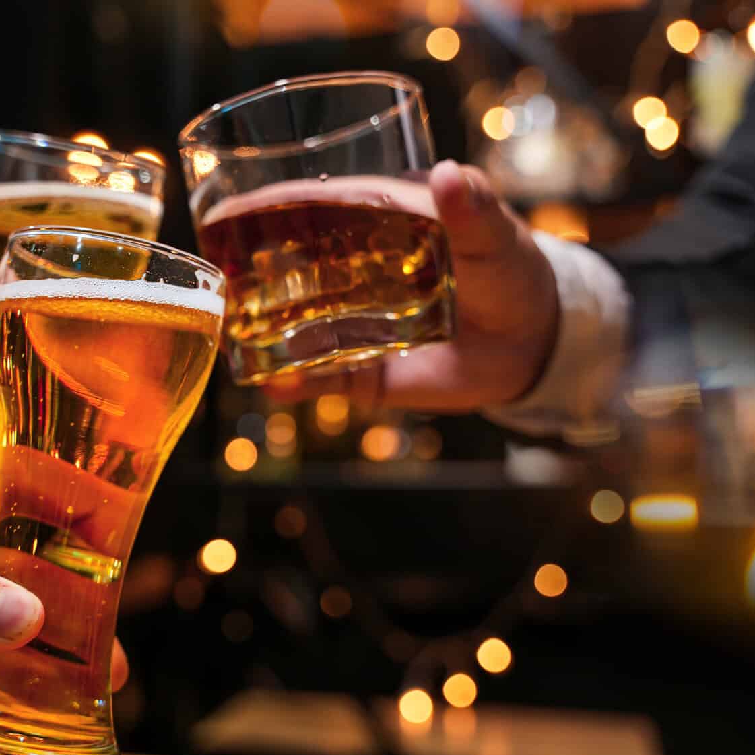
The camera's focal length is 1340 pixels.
range to the point at (341, 303): 434 millimetres
the glass rim at pixel (305, 85)-the point at (138, 287) closer to camera: The point at (138, 287)
the beer glass in background at pixel (321, 221) distance from lens: 426 millimetres
the point at (87, 409) distance from lens: 353 millimetres
